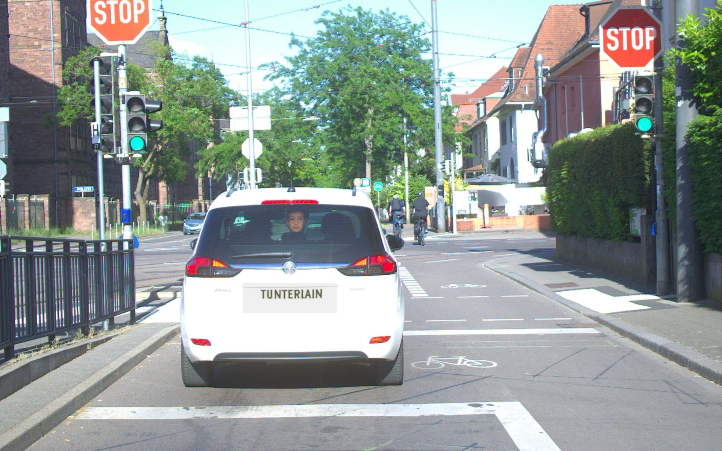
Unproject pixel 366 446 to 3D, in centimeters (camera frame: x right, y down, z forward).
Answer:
(5, 140, 805)

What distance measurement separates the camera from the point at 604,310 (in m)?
17.1

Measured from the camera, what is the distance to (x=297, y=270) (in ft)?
30.9

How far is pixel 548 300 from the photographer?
19.2 m

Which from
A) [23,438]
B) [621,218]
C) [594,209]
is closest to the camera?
[23,438]

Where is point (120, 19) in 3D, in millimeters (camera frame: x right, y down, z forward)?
(-3317, -2792, 17975)

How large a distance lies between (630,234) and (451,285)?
10.9ft

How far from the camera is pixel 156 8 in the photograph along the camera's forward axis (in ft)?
59.0

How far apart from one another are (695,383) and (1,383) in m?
5.62

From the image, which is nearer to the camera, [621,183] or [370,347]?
[370,347]

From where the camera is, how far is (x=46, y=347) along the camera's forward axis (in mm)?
11778

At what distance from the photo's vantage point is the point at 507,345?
44.5 ft

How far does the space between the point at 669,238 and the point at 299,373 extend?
1014 centimetres

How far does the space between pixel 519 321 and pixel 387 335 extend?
6.76 meters

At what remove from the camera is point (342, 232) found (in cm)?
972

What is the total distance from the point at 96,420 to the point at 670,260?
41.7ft

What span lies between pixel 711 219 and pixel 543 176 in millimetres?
63599

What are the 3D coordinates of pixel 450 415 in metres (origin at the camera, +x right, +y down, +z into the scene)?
(0.66, 1.39, 9.28)

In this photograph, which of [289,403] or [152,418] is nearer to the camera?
[152,418]

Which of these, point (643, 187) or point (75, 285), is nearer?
point (75, 285)

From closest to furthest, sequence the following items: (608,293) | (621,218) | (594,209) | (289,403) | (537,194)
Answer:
(289,403)
(608,293)
(621,218)
(594,209)
(537,194)

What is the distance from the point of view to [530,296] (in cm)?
2015

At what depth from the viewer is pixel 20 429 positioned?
8166 mm
